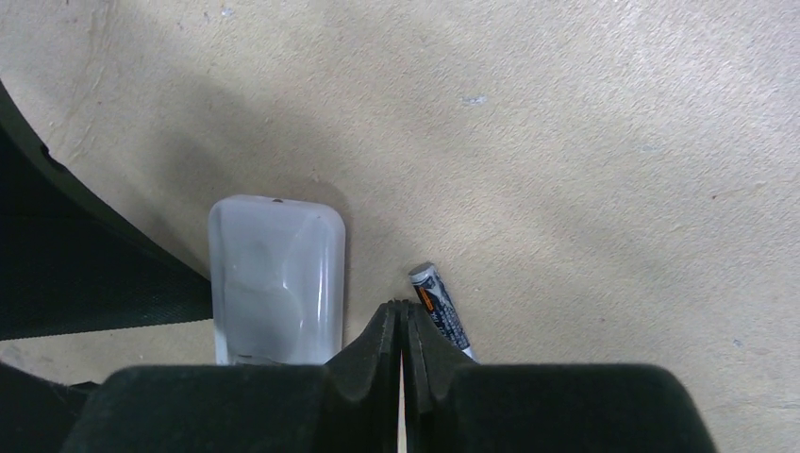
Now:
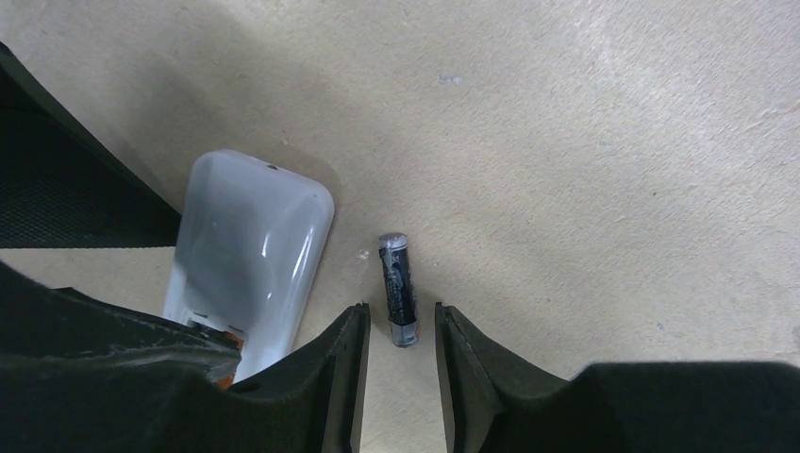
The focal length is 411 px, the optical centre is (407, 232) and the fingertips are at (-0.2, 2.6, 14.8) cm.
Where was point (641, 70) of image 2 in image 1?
[683, 64]
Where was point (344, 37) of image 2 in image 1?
[363, 71]
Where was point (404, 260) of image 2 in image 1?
[441, 288]
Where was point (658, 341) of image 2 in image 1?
[736, 359]
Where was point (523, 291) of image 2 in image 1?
[573, 311]
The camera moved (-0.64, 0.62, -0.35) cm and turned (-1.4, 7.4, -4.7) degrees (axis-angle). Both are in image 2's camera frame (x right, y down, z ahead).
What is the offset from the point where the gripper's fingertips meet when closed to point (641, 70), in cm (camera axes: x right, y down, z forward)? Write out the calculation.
In image 1: (683, 64)
Lens distortion: small
With the camera's turn undone = (683, 64) rotated by (1.4, -7.4, 4.7) degrees = (626, 85)
Disparity in x = 626 - 641 = -15 px
Pixels from centre = 626 - 407 = 219 px
Depth = (focal length · move right - pixels from centre · move ahead) / disparity = (411 · (-0.64) - 219 · (-0.35)) / (-15) = (-263.04 - (-76.65)) / (-15) = -186.39 / (-15) = 12.4 cm
Right of the camera = (x - centre x) · depth / focal length = (641 - 407) · 12.4 / 411 = 7.1 cm
Down from the camera = (y - centre y) · depth / focal length = (70 - 232) · 12.4 / 411 = -4.9 cm
Offset = (right, down, depth) - fingertips = (7.1, -4.9, 12.4) - (-0.2, 2.6, 14.8) = (7.3, -7.5, -2.4) cm
Would closing now pinch that exact spot? no
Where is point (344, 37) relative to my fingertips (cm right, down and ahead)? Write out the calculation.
In image 1: (363, 71)
Lens distortion: small
With the camera's turn undone = (363, 71) rotated by (1.4, -7.4, 4.7) degrees = (322, 50)
Disparity in x = 322 - 344 = -22 px
Pixels from centre = 322 - 407 = -85 px
Depth = (focal length · move right - pixels from centre · move ahead) / disparity = (411 · (-0.64) - (-85) · (-0.35)) / (-22) = (-263.04 - 29.75) / (-22) = -292.79 / (-22) = 13.3 cm
Right of the camera = (x - centre x) · depth / focal length = (344 - 407) · 13.3 / 411 = -2.0 cm
Down from the camera = (y - centre y) · depth / focal length = (37 - 232) · 13.3 / 411 = -6.3 cm
Offset = (right, down, depth) - fingertips = (-2.0, -6.3, 13.3) - (-0.2, 2.6, 14.8) = (-1.8, -8.9, -1.5) cm
Would closing now pinch that exact spot? no
